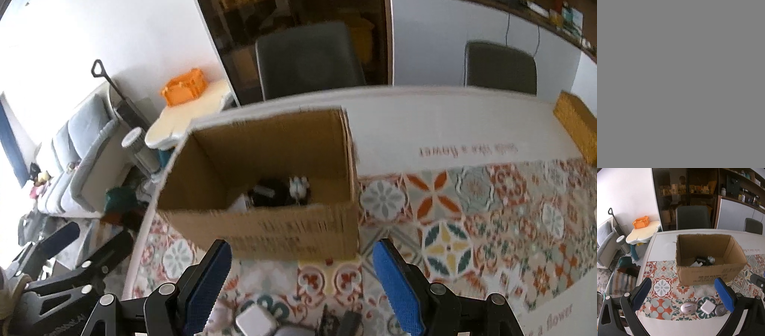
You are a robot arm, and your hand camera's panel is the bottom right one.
How far is the open cardboard box at (709, 269) from me, looking through this camera? Reply in plain English. Answer: Roughly 208 mm.
How much is the distance from the open cardboard box at (709, 269) to the grey round case at (720, 309)? Reply in plain English. Answer: Estimated: 167 mm.
Which is nearer in depth, the grey round case at (720, 309) or the spot at pixel (649, 266)? Reply in plain English. Answer: The grey round case at (720, 309) is the nearer one.
distance from camera to the spot at pixel (744, 270)? Reply in plain English. Answer: Depth: 323 mm.
